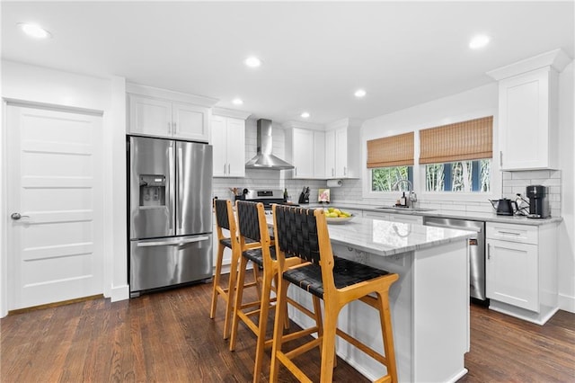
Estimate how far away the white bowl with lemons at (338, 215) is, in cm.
213.7
